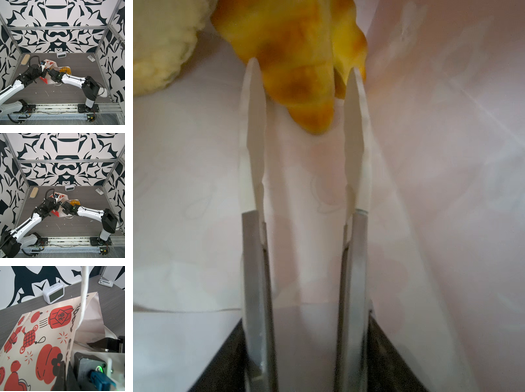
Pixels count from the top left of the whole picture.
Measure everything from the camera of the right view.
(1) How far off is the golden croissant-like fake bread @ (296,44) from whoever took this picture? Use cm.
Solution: 14.2 cm.
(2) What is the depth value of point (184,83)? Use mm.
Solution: 158 mm.
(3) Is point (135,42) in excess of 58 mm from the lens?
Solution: Yes.
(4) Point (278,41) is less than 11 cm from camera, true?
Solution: No.
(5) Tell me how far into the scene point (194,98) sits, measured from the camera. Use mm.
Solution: 159 mm.
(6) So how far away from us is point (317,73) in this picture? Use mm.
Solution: 159 mm.
